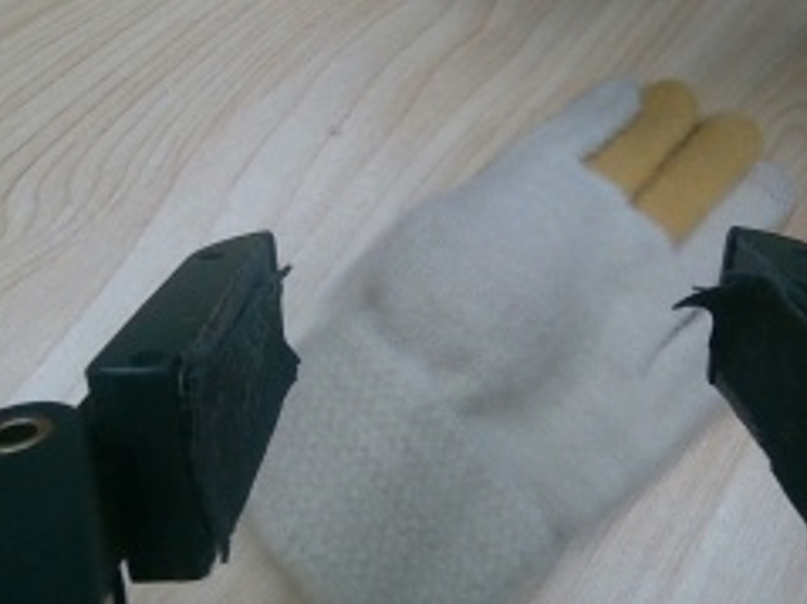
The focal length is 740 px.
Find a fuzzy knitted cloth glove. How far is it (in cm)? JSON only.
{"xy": [498, 399], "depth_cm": 17.6}
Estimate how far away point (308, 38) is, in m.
0.246
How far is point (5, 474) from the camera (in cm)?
6.6
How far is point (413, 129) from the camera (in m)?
0.234
